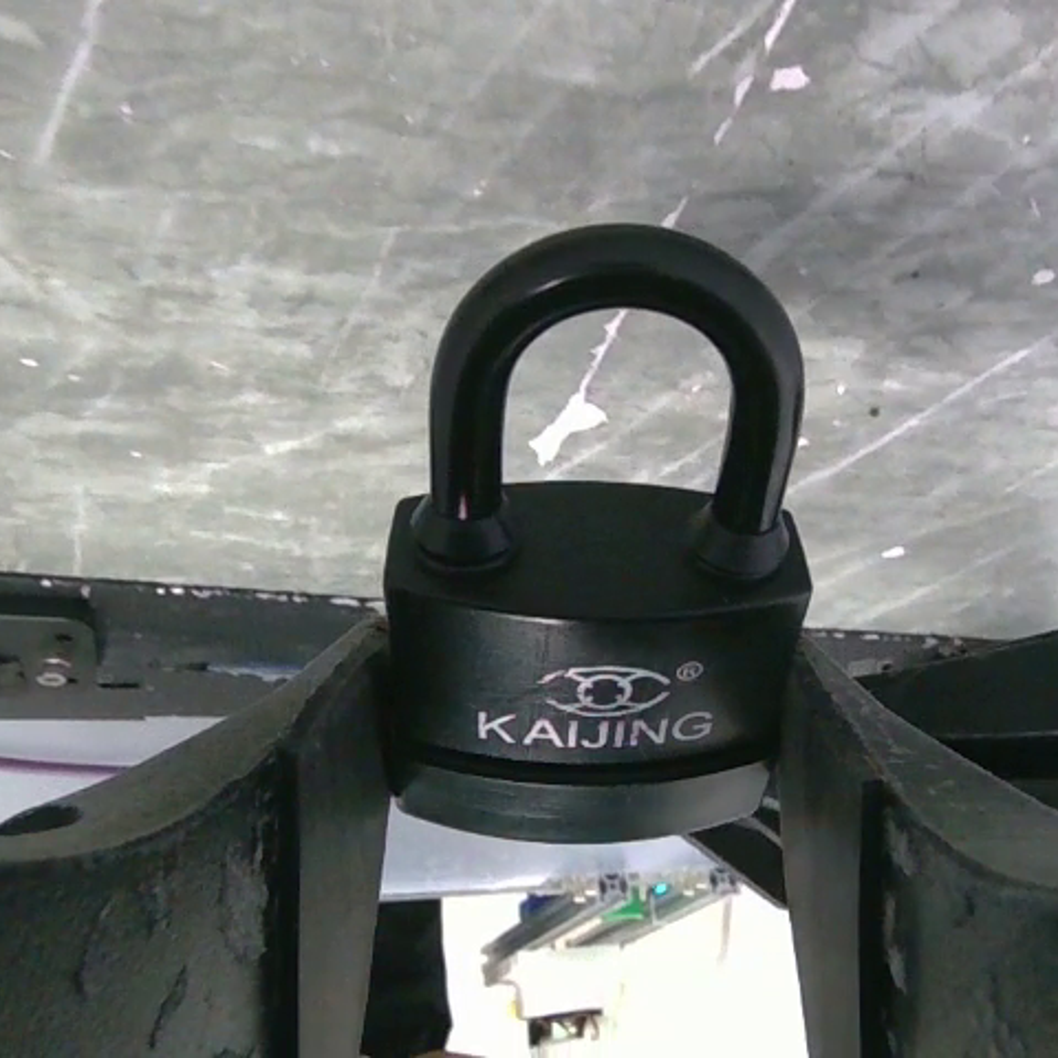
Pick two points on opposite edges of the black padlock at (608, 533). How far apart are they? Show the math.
Real span ≈ 5.1 cm
Opposite edges: (391, 533), (796, 533)
Span in pixels = 796 - 391 = 405 px
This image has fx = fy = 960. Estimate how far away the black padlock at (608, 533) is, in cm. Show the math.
Depth = focal length · real span / span in pixels = 960 · 5.1 / 405 = 12.1 cm
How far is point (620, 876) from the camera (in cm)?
91.4
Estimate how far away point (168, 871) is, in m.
0.07
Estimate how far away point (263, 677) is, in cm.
42.5
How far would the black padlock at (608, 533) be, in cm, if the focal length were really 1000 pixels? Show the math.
Depth = focal length · real span / span in pixels = 1000 · 5.1 / 405 = 12.6 cm
